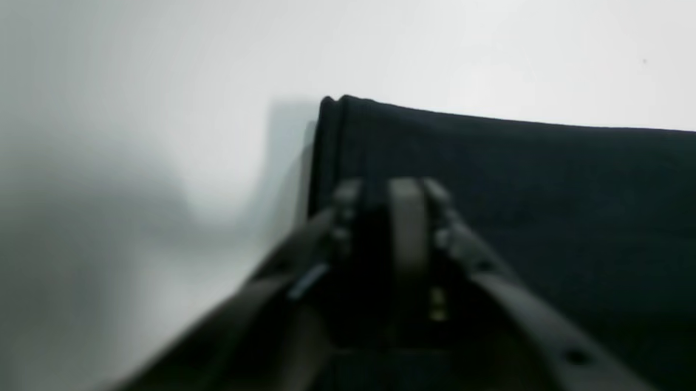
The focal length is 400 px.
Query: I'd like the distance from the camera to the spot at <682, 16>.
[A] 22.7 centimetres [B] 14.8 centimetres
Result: [A] 22.7 centimetres
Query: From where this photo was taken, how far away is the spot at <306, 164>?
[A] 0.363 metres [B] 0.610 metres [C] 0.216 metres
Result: [C] 0.216 metres
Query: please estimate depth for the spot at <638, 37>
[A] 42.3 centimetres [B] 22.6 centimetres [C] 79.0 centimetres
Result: [B] 22.6 centimetres
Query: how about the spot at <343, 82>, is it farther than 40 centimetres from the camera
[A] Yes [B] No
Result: [B] No
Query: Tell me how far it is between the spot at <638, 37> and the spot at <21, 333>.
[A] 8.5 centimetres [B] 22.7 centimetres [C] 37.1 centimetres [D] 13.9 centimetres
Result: [C] 37.1 centimetres
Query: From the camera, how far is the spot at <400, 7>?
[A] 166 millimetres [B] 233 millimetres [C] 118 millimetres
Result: [B] 233 millimetres
